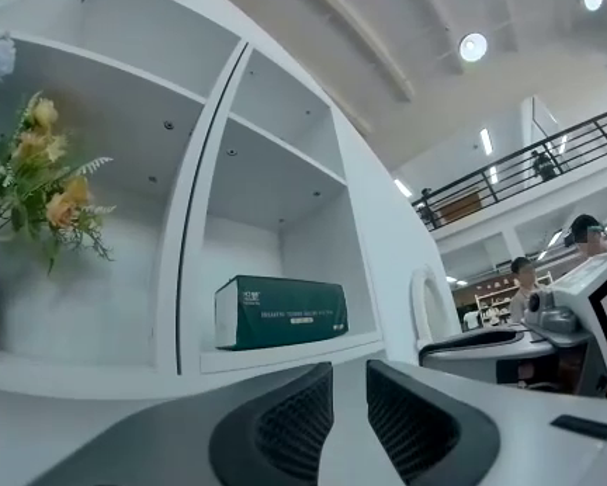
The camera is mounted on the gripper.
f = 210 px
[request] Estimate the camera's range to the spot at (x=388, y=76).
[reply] 3760 millimetres
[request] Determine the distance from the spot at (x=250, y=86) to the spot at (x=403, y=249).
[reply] 1080 millimetres
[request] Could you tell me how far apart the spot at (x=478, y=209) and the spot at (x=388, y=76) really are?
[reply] 3428 millimetres
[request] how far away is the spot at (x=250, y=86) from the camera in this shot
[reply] 486 millimetres
